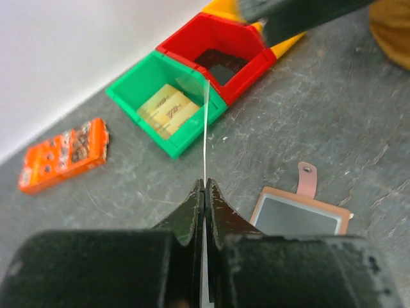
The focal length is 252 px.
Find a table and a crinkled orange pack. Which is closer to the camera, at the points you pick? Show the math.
Table: at (358, 129), depth ≈ 33.9 cm
Crinkled orange pack: at (64, 154), depth ≈ 47.4 cm
Depths: 33.9 < 47.4
Answer: table
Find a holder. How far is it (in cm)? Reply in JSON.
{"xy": [300, 215], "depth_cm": 29.7}
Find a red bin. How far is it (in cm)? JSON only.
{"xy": [247, 80], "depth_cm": 40.8}
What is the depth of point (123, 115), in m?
0.519
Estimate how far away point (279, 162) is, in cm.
35.1
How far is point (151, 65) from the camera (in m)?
0.463
